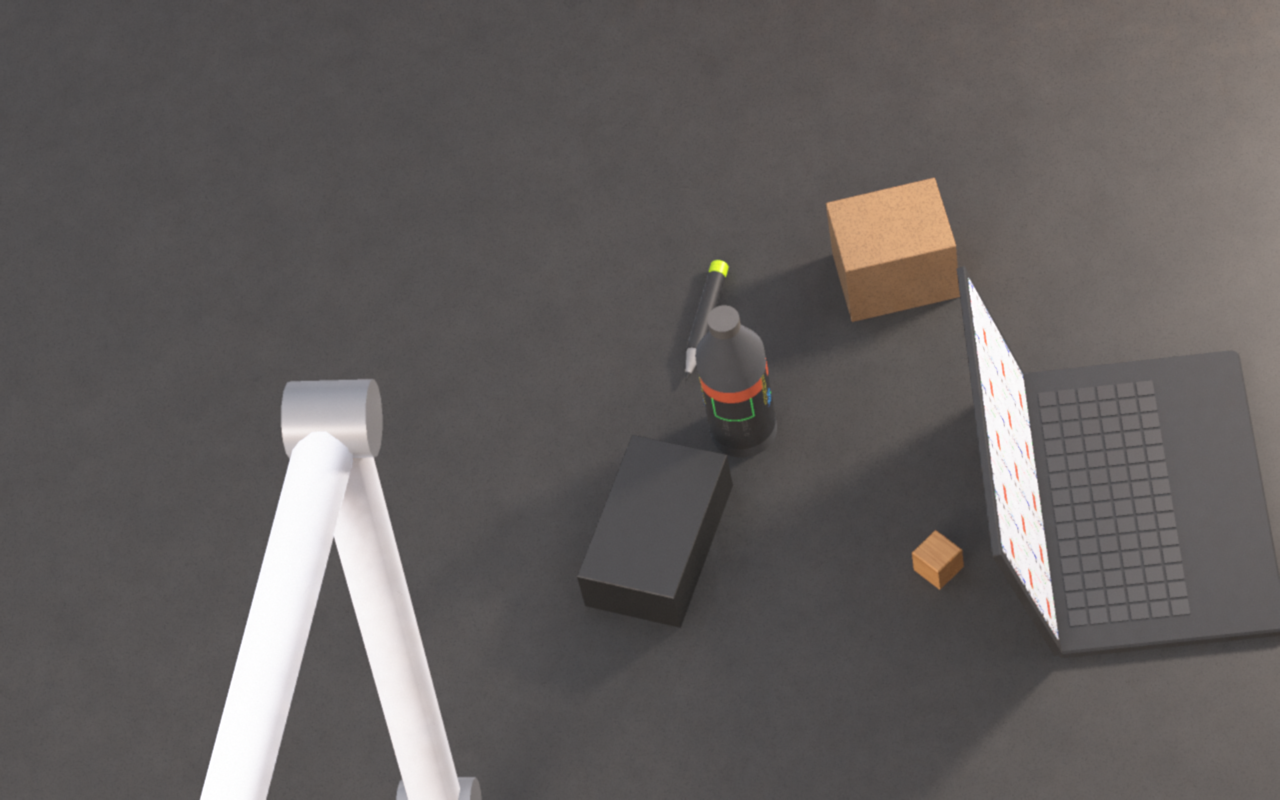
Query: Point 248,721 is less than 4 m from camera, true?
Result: yes
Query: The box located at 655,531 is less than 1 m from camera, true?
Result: no
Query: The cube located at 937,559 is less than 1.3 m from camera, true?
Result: no
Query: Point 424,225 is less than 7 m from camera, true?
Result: yes
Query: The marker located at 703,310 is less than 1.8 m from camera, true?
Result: no
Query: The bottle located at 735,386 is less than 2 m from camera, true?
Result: no
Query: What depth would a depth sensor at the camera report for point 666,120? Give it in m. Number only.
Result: 3.50
